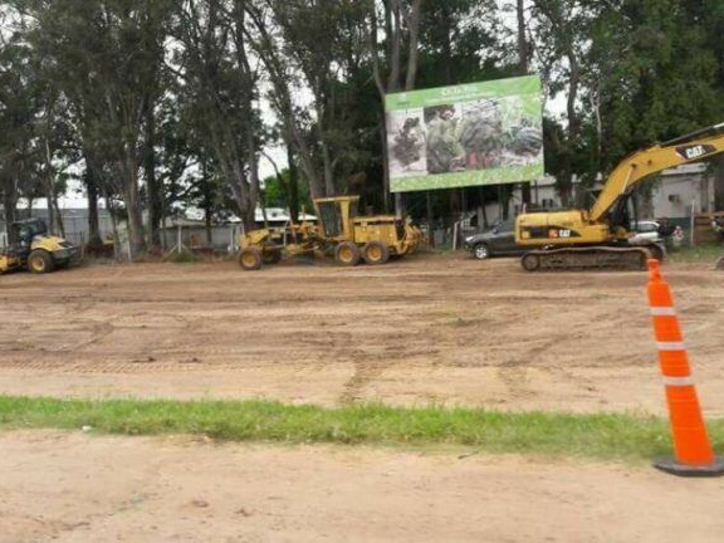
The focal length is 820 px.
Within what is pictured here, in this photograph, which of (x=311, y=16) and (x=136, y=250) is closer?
(x=311, y=16)

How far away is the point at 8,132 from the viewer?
4249 centimetres

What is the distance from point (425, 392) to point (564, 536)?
6.00 m

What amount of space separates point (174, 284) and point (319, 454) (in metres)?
20.7

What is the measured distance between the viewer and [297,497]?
5.02 metres

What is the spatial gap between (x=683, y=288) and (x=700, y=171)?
111 ft

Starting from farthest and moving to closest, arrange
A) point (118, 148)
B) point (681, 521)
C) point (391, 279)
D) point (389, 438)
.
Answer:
point (118, 148) → point (391, 279) → point (389, 438) → point (681, 521)

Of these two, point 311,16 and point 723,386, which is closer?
point 723,386

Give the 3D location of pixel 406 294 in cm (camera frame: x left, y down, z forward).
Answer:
(-113, 59, 2066)

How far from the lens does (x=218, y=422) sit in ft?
22.2

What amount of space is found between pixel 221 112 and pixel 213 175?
16220mm

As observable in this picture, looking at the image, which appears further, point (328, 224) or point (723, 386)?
point (328, 224)

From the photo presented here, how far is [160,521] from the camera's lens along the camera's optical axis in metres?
4.78

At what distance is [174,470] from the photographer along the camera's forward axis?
5.68m

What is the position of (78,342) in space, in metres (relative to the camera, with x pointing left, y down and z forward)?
(5.59, 1.40, 16.48)

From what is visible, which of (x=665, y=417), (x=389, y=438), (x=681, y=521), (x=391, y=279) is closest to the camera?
(x=681, y=521)

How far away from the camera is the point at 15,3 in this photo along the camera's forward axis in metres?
35.9

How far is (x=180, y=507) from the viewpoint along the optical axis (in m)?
4.96

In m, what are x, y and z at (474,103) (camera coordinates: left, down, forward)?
(-4.71, -7.02, 34.05)

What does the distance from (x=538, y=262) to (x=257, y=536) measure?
71.3ft

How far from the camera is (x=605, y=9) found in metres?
35.4

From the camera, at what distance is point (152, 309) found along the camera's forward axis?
66.5 feet

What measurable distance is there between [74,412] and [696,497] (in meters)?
5.38
